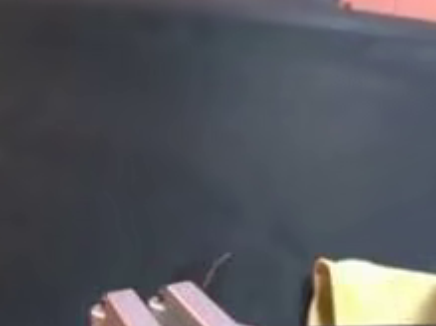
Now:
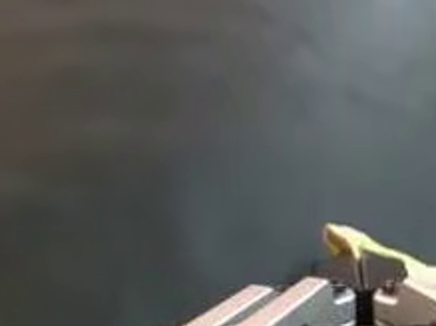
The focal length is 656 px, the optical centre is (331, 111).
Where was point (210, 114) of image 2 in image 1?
out of view
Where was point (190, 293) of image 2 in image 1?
out of view
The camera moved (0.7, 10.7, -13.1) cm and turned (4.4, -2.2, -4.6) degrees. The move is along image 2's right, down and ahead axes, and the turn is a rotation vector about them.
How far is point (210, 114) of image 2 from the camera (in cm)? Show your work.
Same point in image 1: out of view, so can't triangulate
Depth ≈ 29.4 cm
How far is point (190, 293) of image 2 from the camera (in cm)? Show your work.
Same point in image 1: out of view, so can't triangulate
Depth ≈ 21.6 cm
